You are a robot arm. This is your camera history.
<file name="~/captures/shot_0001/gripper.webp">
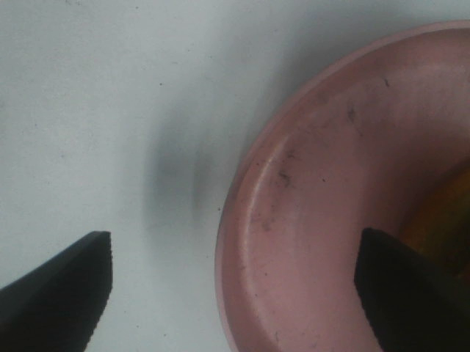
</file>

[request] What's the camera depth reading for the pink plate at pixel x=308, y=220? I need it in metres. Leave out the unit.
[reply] 0.174
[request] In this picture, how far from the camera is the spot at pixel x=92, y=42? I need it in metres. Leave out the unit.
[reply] 0.157
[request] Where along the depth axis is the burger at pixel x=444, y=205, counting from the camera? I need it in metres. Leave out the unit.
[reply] 0.163
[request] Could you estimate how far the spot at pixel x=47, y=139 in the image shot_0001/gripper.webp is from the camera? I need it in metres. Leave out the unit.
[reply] 0.162
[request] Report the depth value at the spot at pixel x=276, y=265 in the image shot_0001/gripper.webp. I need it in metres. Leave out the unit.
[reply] 0.177
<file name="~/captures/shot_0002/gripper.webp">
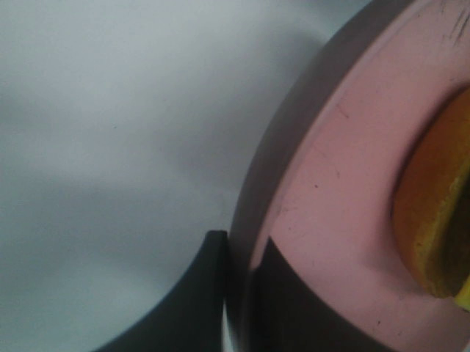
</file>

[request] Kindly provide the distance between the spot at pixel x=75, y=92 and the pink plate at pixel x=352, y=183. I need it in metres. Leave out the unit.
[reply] 0.138
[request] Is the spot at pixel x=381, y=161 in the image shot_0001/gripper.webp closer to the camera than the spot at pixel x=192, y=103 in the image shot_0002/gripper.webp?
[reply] Yes.
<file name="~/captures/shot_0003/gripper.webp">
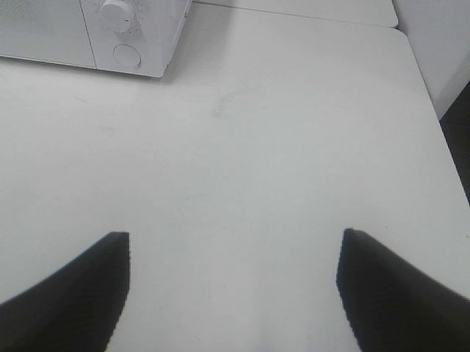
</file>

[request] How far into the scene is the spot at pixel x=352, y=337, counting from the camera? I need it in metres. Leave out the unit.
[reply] 0.336
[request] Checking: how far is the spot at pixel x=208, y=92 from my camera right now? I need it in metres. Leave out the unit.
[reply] 0.527
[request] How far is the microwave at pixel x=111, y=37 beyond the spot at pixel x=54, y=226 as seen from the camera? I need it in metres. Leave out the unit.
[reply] 0.091
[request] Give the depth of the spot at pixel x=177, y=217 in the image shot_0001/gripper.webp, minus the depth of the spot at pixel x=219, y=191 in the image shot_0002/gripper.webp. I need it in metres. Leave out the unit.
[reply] -0.080
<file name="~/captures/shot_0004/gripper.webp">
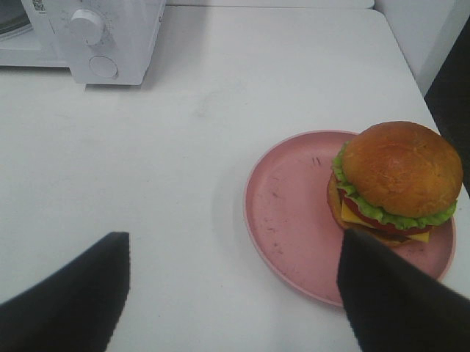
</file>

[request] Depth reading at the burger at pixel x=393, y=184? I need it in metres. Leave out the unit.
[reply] 0.298
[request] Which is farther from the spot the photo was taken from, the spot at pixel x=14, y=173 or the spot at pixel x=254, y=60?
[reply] spot at pixel x=254, y=60
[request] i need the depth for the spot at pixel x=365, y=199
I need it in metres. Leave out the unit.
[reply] 0.321
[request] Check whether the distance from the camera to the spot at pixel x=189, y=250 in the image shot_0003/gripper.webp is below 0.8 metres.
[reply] Yes.
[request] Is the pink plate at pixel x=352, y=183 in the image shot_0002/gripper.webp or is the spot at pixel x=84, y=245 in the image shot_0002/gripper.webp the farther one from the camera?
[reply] spot at pixel x=84, y=245 in the image shot_0002/gripper.webp
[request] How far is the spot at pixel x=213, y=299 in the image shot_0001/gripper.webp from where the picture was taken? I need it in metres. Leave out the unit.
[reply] 0.190
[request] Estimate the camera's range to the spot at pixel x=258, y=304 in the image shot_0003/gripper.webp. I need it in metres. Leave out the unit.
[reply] 0.347
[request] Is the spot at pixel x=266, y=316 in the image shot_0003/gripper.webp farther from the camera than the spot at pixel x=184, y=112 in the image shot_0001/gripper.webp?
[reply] Yes.
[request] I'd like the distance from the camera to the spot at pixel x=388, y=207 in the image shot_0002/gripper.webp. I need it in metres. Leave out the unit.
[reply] 0.147
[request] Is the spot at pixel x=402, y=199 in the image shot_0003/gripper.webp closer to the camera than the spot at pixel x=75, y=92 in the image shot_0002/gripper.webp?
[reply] No.
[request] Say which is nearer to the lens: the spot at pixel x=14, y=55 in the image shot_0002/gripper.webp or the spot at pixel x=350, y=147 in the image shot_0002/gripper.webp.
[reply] spot at pixel x=350, y=147 in the image shot_0002/gripper.webp
